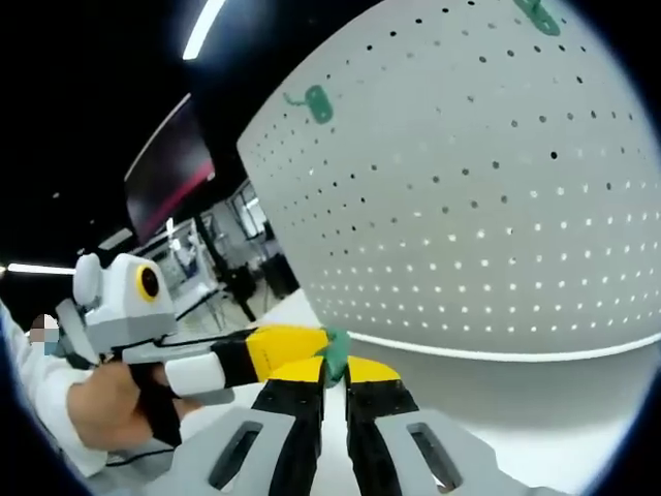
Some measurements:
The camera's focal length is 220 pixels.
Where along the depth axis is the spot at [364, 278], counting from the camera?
265 mm
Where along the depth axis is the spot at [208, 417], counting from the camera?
246 mm
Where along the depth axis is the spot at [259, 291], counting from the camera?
3460 mm
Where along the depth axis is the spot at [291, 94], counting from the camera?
194 mm
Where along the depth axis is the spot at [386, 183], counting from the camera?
185 mm
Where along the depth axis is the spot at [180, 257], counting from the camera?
3770 mm
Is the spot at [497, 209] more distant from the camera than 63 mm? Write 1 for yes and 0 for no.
1
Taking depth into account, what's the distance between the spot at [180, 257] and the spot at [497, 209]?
4954 mm
